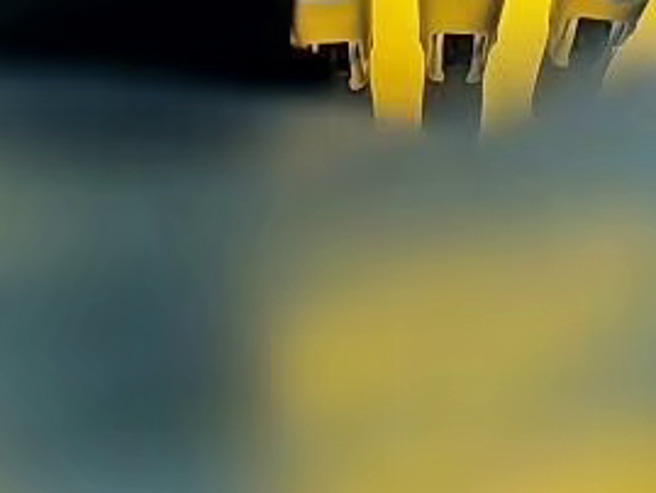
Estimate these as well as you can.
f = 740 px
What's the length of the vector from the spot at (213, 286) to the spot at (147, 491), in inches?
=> 0.9 inches
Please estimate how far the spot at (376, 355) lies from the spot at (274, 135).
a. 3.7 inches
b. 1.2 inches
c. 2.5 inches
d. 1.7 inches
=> b
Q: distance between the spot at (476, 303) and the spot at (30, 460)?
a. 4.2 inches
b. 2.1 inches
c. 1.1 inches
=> b
